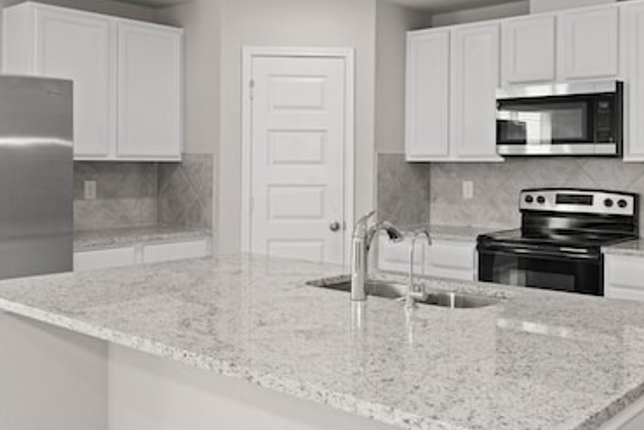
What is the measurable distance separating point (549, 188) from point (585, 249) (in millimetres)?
890

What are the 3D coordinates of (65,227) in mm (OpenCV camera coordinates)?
(-1340, 59, 3866)

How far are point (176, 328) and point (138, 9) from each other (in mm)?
3816

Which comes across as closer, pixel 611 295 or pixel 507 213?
pixel 611 295

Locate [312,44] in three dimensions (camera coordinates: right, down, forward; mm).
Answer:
(-63, -1152, 4793)

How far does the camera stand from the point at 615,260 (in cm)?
374

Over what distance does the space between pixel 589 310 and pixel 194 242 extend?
313 centimetres

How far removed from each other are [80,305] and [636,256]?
9.13ft

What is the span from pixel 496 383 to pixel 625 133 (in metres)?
3.02

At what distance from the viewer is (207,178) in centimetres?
489

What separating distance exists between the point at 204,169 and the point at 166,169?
493 millimetres

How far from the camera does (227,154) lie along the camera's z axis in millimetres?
4781

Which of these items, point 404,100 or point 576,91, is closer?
point 576,91

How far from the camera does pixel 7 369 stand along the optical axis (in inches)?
102

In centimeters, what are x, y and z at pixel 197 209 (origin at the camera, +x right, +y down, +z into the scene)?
(-85, -4, 499)

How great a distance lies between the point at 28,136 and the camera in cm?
369

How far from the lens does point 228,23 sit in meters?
4.76

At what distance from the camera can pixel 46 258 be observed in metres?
3.80

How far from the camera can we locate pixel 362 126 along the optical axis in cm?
481

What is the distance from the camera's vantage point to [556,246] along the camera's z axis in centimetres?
394
